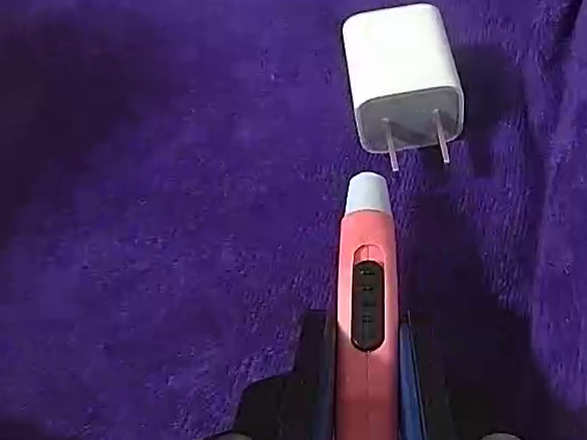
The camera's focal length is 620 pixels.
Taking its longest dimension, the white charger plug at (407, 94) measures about thirty-seven millimetres.
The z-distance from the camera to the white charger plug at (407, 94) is one hundred forty-seven millimetres.
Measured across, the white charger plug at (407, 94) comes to twenty-six millimetres.
